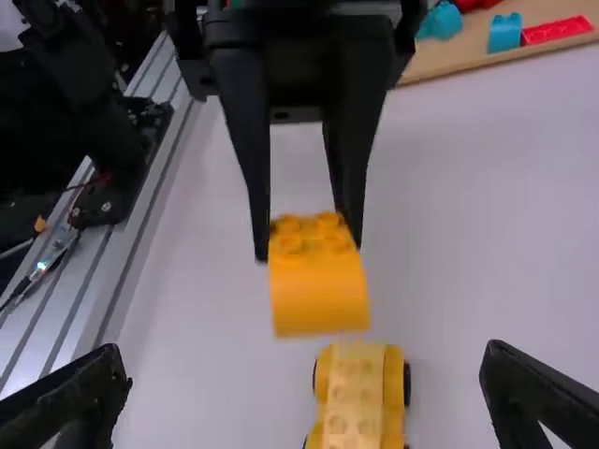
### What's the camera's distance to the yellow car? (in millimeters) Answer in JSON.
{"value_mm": 214}

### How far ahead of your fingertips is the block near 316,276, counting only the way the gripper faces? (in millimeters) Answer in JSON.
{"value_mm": 30}

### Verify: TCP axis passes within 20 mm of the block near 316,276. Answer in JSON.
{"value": true}

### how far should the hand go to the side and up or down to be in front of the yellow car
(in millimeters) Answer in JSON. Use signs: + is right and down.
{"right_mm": 34, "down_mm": 100}

